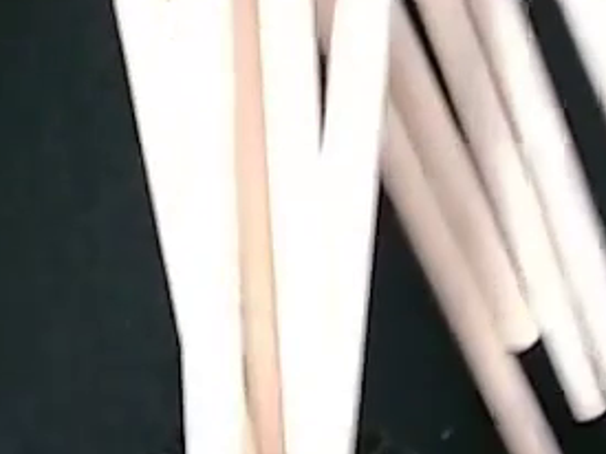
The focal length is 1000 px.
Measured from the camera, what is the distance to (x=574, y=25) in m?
0.126

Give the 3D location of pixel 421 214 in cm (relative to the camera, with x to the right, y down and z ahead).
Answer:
(1.6, -0.2, 13.2)

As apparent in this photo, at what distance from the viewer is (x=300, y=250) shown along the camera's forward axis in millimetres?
114

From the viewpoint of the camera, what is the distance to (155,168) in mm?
132

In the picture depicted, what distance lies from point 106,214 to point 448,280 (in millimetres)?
46

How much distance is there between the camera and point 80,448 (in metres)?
0.143

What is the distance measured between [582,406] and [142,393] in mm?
62

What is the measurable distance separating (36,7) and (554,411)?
0.088 metres

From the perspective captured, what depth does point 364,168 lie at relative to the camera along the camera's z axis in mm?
111

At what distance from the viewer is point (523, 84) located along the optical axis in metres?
0.127

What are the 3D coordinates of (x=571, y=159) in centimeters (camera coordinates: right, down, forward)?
(3.5, -0.9, 13.0)

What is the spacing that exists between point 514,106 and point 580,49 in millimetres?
11

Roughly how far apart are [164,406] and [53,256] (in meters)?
0.026

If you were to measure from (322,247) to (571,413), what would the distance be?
0.167 ft

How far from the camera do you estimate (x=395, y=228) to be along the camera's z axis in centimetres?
13.4

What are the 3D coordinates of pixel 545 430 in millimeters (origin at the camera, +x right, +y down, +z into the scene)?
(35, 29, 141)

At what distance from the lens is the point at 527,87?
0.127 meters

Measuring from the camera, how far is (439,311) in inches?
5.40
